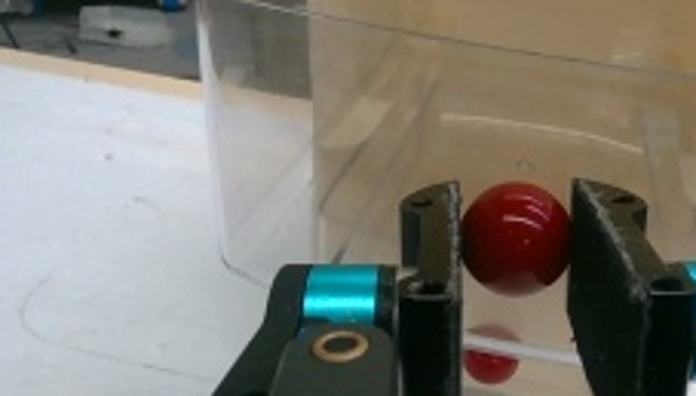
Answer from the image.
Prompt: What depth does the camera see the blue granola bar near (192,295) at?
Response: I don't see a blue granola bar.

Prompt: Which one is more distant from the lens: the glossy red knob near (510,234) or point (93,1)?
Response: Point (93,1) sits farther back.

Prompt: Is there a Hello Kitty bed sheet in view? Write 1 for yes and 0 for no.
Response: 0

